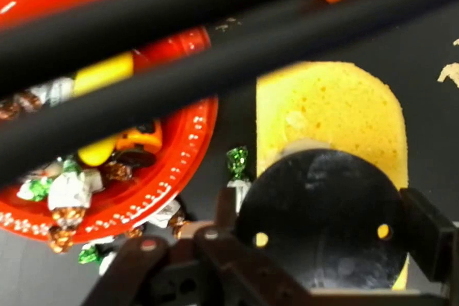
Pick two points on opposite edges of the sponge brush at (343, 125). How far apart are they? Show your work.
Actual size ≈ 6.6 cm
Opposite edges: (256, 125), (405, 125)
Size in pixels = 405 − 256 = 149 px
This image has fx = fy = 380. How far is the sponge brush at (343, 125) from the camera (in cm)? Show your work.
Depth = focal length × actual size / size in pixels = 380 × 6.6 / 149 = 16.8 cm
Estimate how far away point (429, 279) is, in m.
0.135
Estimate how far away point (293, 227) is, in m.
0.143
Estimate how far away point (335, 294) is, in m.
0.096
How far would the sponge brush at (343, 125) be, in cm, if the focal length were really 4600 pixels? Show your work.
Depth = focal length × actual size / size in pixels = 4600 × 6.6 / 149 = 203.8 cm
